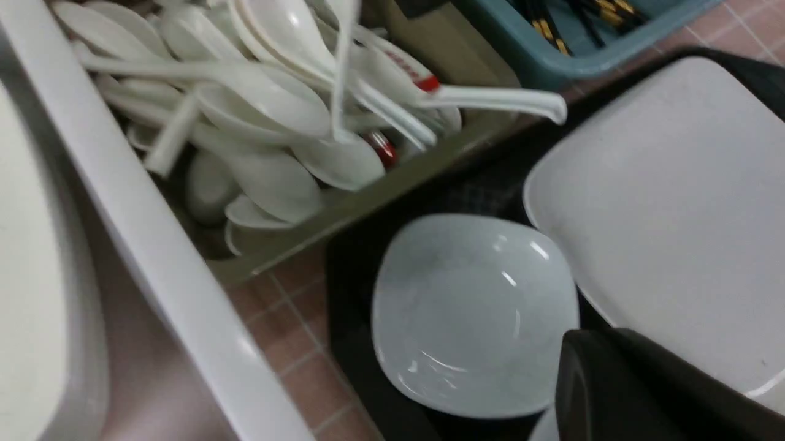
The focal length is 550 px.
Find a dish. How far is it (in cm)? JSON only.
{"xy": [475, 307], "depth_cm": 36.0}
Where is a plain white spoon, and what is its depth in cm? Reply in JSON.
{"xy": [273, 179], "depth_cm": 32.6}
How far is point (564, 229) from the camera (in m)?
0.390
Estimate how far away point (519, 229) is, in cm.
36.0
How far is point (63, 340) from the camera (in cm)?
24.1
